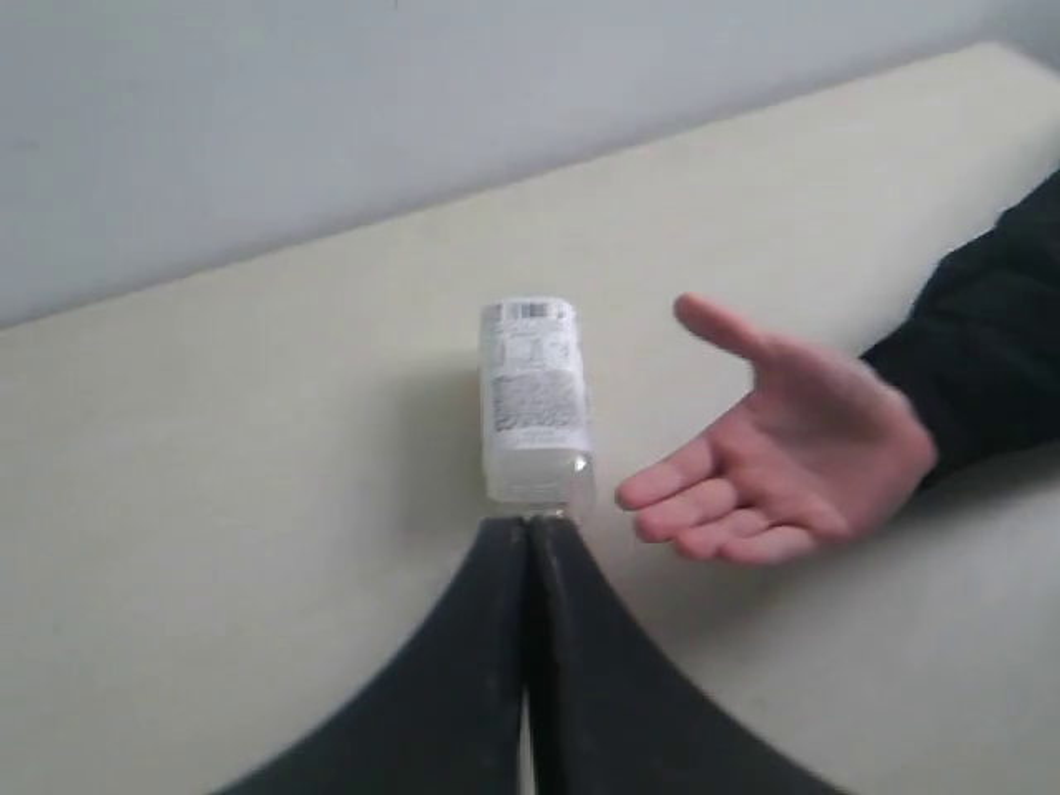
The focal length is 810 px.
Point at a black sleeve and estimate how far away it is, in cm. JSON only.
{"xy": [973, 356], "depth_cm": 41.0}
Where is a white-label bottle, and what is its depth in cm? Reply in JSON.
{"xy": [535, 398], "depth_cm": 44.8}
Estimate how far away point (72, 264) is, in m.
0.551
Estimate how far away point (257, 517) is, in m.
0.463
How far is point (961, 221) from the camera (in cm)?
66.2
